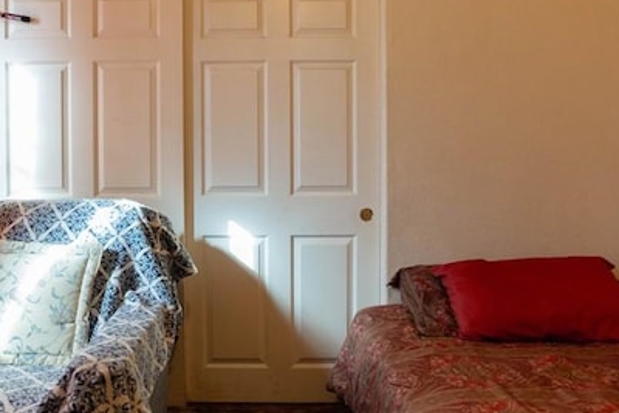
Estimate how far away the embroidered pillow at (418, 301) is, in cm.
174.6
